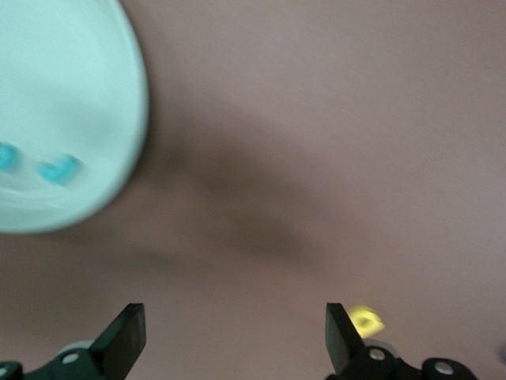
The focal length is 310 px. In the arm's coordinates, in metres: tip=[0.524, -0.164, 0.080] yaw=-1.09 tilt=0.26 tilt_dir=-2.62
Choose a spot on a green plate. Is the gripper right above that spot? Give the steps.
Green plate: at (74, 87)
Where the gripper would land: (240, 233)
Error right in the picture: about -0.109 m
Error up in the picture: about 0.114 m
Picture right, in the arm's axes = (cos(yaw), sin(yaw)) = (cos(-1.09), sin(-1.09)) = (0.462, -0.887)
Picture up, in the arm's axes = (-sin(yaw), cos(yaw)) = (0.887, 0.462)
Move = error right * picture right + error up * picture up = -0.109 * (0.462, -0.887) + 0.114 * (0.887, 0.462) = (0.051, 0.149) m
Goal = tip + move = (0.524, -0.164) + (0.051, 0.149) = (0.575, -0.015) m
Distance to move = sqrt(0.051^2 + 0.149^2) = 0.157 m
Lined up (within 0.02 m)? 0.157 >= 0.02, so no
